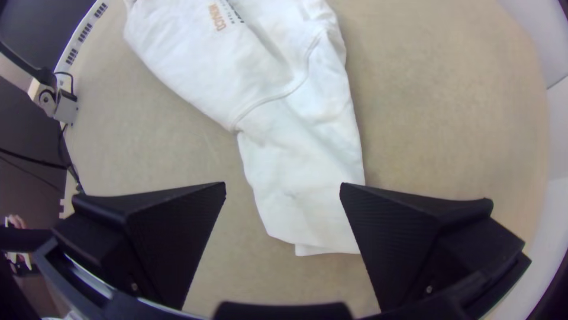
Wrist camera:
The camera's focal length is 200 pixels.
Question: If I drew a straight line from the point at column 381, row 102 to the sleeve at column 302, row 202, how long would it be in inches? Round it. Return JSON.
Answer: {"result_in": 5}

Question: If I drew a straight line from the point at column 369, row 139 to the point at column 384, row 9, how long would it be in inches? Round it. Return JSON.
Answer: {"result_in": 7}

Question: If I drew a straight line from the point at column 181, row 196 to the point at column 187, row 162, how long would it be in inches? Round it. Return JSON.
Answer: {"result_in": 6}

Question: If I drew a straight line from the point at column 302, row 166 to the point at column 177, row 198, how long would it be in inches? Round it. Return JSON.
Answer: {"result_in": 4}

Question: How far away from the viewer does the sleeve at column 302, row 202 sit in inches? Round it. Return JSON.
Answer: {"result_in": 6}

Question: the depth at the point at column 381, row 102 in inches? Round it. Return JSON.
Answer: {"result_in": 7}

